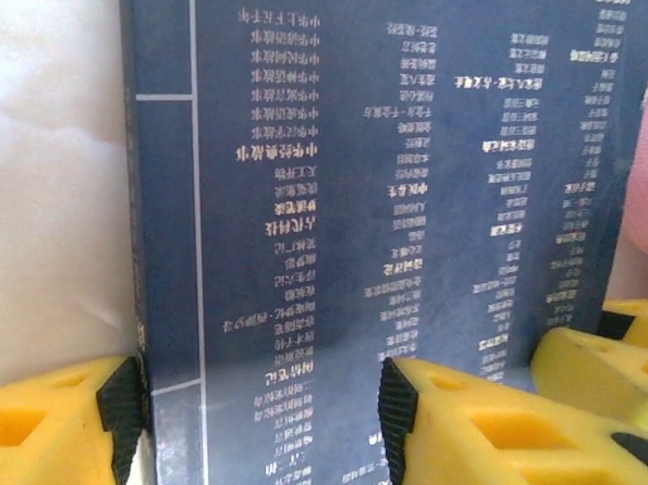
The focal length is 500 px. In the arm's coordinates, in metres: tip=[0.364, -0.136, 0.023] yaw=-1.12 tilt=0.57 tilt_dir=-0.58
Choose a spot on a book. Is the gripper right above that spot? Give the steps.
Book: pixel (390, 146)
Where the gripper would land: (255, 376)
Error right in the image ≈ 0.029 m
Error up in the image ≈ 0.044 m
Image right, in the arm's axes = (cos(yaw), sin(yaw)) = (cos(-1.12), sin(-1.12)) = (0.436, -0.900)
Image up, in the arm's axes = (-sin(yaw), cos(yaw)) = (0.900, 0.436)
Move = error right × image right + error up × image up = 0.029 × (0.436, -0.900) + 0.044 × (0.900, 0.436) = (0.052, -0.007) m
Goal = tip + move = (0.364, -0.136) + (0.052, -0.007) = (0.416, -0.143) m
Distance to move = √(0.052² + (-0.007)²) = 0.052 m
Lined up (within 0.02 m)? 0.052 ≥ 0.02, so no
